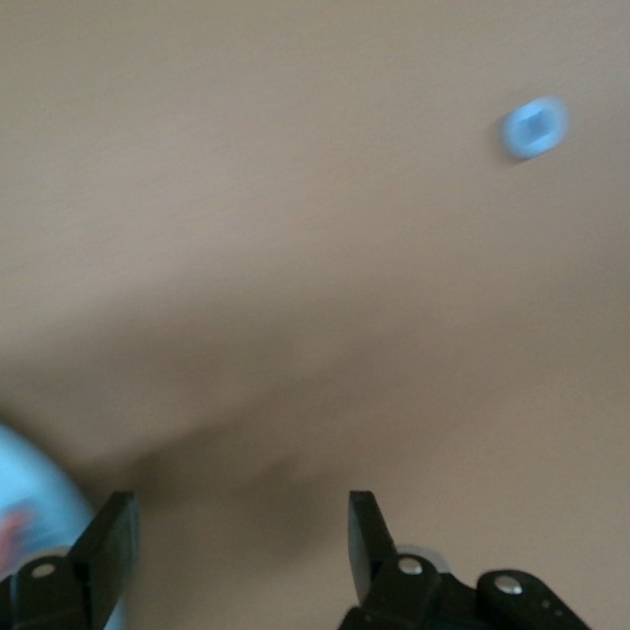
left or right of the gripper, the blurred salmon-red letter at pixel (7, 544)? left
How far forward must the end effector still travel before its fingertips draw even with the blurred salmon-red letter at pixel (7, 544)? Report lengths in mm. 33 mm
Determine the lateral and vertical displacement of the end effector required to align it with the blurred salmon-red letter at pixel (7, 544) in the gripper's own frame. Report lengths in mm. left by 96 mm; down by 29 mm
